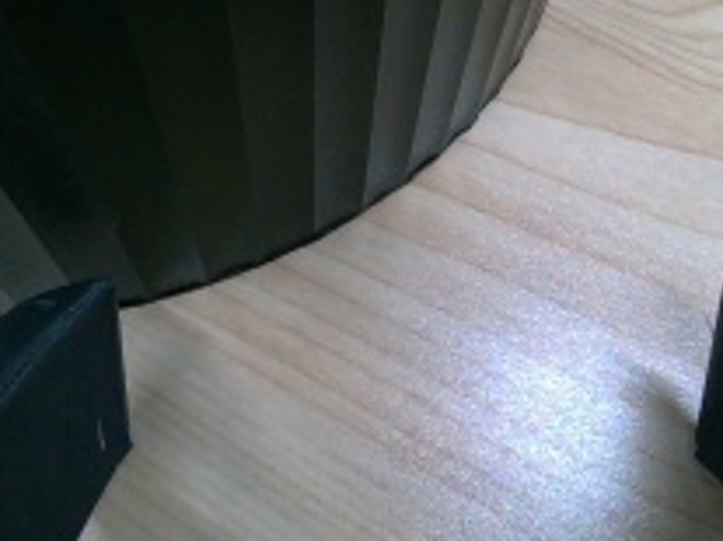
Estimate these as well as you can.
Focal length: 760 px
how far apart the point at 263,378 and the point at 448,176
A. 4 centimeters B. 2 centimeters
A
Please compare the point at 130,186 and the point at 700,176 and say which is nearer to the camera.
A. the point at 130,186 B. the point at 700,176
A
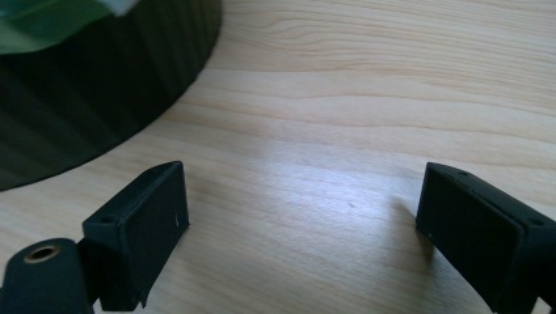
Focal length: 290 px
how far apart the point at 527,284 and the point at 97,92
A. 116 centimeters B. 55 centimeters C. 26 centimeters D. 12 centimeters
D
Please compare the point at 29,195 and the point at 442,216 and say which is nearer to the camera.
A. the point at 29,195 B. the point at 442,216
B
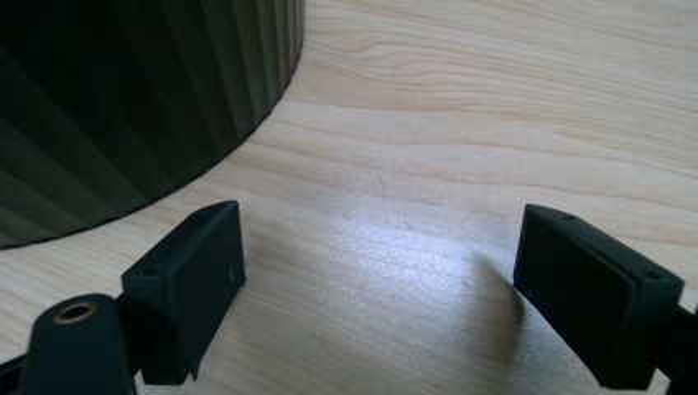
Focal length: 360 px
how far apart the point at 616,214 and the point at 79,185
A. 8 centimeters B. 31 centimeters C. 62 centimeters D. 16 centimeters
D
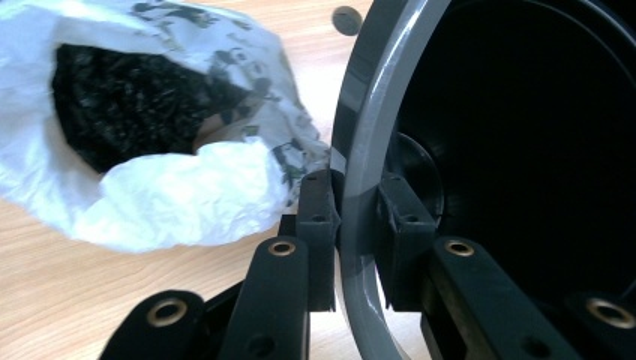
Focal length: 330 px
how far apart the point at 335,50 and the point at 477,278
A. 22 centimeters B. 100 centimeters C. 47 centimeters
C
